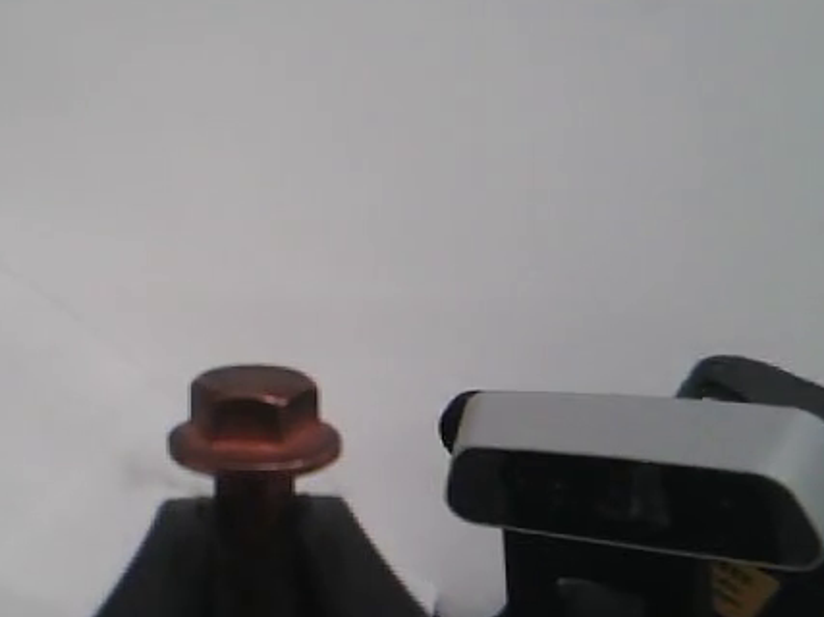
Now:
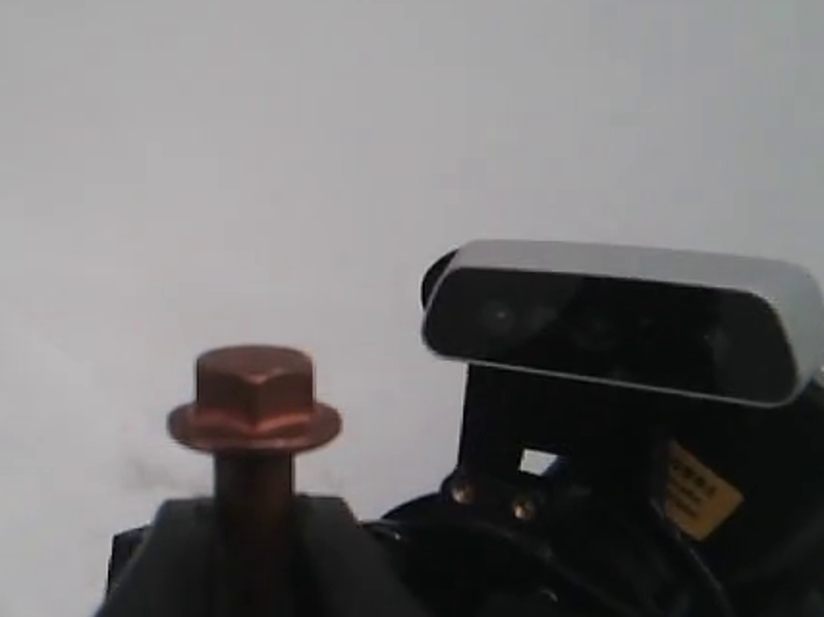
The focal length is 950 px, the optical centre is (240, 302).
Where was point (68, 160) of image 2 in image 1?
[96, 160]
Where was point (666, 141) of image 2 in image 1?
[717, 121]
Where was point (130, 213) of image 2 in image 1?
[161, 211]
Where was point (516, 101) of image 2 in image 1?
[557, 84]
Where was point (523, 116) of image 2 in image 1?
[566, 100]
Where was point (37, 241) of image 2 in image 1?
[68, 243]
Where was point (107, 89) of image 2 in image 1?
[132, 86]
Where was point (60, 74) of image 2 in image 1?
[85, 72]
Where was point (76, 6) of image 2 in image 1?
[98, 2]
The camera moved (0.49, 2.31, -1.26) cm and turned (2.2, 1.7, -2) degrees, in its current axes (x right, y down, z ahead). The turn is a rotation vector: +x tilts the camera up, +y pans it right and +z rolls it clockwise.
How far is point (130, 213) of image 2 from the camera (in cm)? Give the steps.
Same point in image 1: (161, 211)
Lens distortion: small
Corrected for the turn = (161, 211) rotated by (-2.2, -1.7, 2) degrees = (135, 244)
Parallax in y = 244 - 213 = 31 px
Pixels from centre = 244 - 302 = -58 px
Depth = (focal length * move down - pixels from centre * move ahead) / parallax = (950 * 2.31 - (-58) * (-1.26)) / 31 = (2194.5 - 73.08) / 31 = 2121.42 / 31 = 68.4 cm
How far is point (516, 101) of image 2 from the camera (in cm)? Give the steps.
Same point in image 1: (557, 84)
Lens distortion: small
Corrected for the turn = (557, 84) rotated by (-2.2, -1.7, 2) degrees = (530, 134)
Parallax in y = 134 - 101 = 33 px
Pixels from centre = 134 - 302 = -168 px
Depth = (focal length * move down - pixels from centre * move ahead) / parallax = (950 * 2.31 - (-168) * (-1.26)) / 33 = (2194.5 - 211.68) / 33 = 1982.82 / 33 = 60.1 cm
